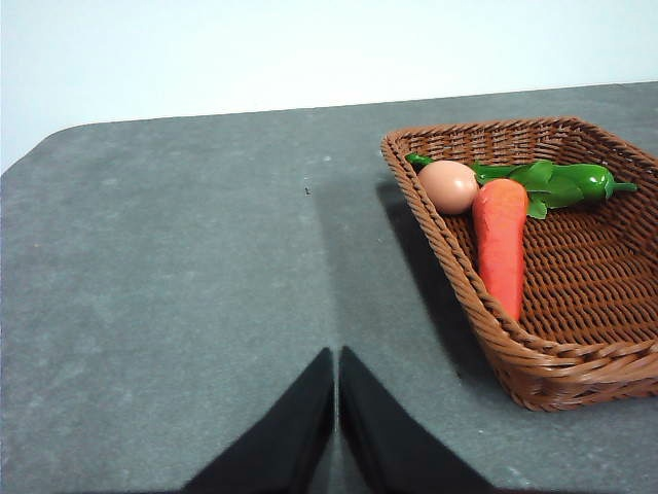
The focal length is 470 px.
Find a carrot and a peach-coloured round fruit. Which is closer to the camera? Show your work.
Carrot: pixel (501, 201), depth ≈ 33.3 cm
Peach-coloured round fruit: pixel (448, 182), depth ≈ 37.5 cm
Compare the depths: 33.3 < 37.5
Closer: carrot
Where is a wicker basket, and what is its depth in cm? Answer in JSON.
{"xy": [581, 347], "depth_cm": 19.3}
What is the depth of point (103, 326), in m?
0.312
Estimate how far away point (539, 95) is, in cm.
72.0
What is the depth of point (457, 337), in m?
0.292
